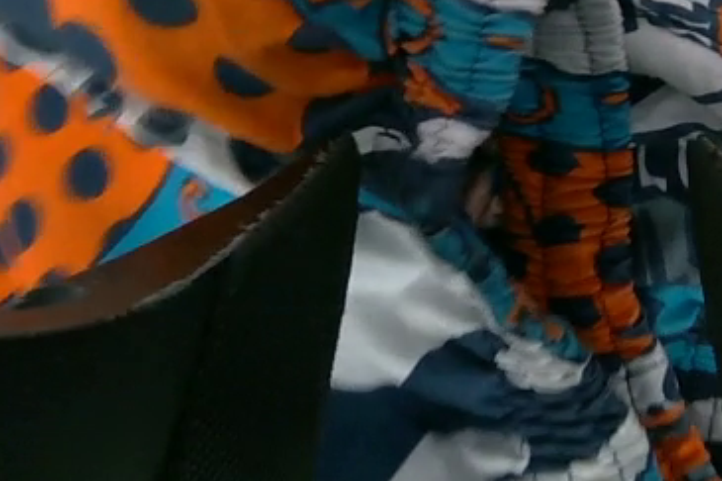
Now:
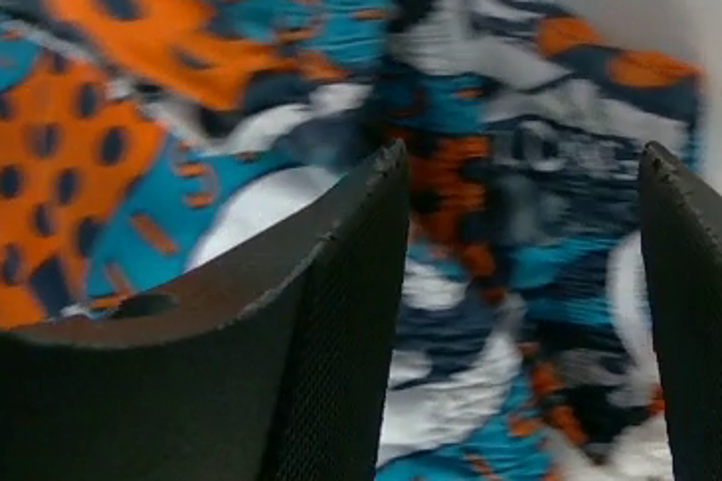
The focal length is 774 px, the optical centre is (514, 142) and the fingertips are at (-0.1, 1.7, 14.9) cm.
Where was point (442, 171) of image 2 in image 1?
[577, 193]
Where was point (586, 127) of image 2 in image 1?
out of view
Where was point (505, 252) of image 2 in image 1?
[649, 293]
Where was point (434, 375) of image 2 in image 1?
[537, 466]
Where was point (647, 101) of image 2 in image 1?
out of view
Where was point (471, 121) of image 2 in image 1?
[616, 131]
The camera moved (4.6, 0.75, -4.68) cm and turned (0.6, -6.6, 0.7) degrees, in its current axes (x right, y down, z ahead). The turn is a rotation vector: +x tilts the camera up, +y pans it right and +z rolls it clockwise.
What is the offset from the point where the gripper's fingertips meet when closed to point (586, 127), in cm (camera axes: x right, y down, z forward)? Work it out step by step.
Same point in image 1: out of view, so can't triangulate
Depth: about 19.0 cm
Right of the camera = (x - centre x) * depth / focal length = (586 - 514) * 19.0 / 774 = 1.8 cm
Down from the camera = (y - centre y) * depth / focal length = (127 - 142) * 19.0 / 774 = -0.4 cm
Offset = (right, down, depth) - fingertips = (1.8, -0.4, 19.0) - (-0.1, 1.7, 14.9) = (1.9, -2.1, 4.1) cm
Between the fingers? no
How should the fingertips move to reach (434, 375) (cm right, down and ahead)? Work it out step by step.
Same point in image 1: (537, 466)
Lens distortion: small
Without the rotation = (537, 466) rotated by (-0.6, 6.6, -0.7) degrees = (631, 478)
Disparity in x = 631 - 434 = 197 px
Pixels from centre = 631 - 514 = 117 px
Depth = (focal length * move right - pixels from centre * move ahead) / disparity = (774 * 4.6 - 117 * (-4.68)) / 197 = (3560.4 - (-547.56)) / 197 = 4107.96 / 197 = 20.9 cm
Right of the camera = (x - centre x) * depth / focal length = (434 - 514) * 20.9 / 774 = -2.2 cm
Down from the camera = (y - centre y) * depth / focal length = (375 - 142) * 20.9 / 774 = 6.3 cm
Offset = (right, down, depth) - fingertips = (-2.2, 6.3, 20.9) - (-0.1, 1.7, 14.9) = (-2.1, 4.6, 6.0) cm
Between the fingers? no
